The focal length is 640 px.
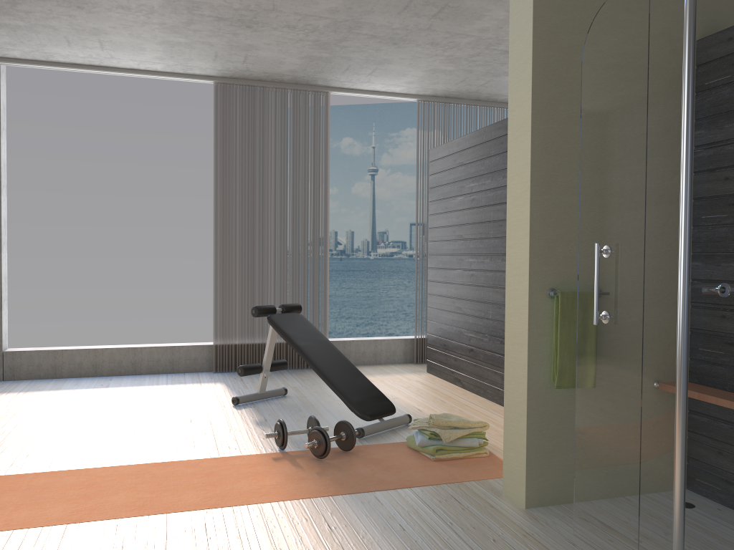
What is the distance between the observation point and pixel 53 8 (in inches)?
169

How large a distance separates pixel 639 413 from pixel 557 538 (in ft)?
2.27

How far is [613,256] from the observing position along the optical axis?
229 cm

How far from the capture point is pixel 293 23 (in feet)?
14.8

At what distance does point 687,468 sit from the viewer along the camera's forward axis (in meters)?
2.00

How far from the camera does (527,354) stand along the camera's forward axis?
2.79 meters

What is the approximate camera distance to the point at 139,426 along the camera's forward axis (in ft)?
13.5

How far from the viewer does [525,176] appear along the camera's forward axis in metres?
2.80

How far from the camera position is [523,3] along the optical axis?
111 inches

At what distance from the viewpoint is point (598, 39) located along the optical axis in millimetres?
2369

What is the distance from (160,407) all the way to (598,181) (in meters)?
3.54

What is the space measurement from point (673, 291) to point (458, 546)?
1.24m

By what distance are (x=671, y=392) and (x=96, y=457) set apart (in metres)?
2.90

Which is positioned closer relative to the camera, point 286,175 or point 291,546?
point 291,546

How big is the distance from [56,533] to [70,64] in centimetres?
435

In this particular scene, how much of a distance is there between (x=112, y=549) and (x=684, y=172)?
7.87 feet

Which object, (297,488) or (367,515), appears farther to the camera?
(297,488)

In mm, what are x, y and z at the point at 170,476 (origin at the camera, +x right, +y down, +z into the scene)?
(-982, 1007, 3173)

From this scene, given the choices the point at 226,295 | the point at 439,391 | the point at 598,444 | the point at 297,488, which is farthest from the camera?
the point at 226,295

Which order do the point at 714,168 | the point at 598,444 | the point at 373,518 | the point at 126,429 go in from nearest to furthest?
1. the point at 714,168
2. the point at 598,444
3. the point at 373,518
4. the point at 126,429

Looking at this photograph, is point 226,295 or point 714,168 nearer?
point 714,168

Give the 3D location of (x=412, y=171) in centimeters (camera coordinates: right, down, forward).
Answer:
(254, -578, 3547)

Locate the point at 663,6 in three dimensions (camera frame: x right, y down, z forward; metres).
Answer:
(0.96, -0.87, 2.06)
